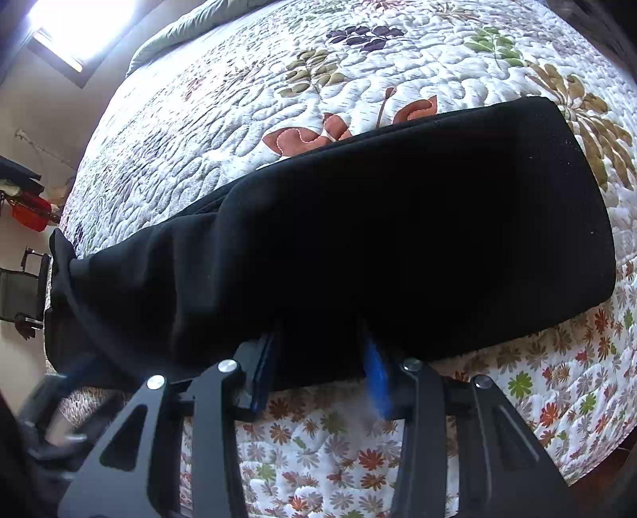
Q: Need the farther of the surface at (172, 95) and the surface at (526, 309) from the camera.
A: The surface at (172, 95).
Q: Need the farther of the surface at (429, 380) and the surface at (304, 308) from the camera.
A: The surface at (304, 308).
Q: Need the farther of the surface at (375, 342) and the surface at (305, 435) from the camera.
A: The surface at (305, 435).
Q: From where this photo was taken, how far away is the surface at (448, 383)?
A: ~6.8 cm.
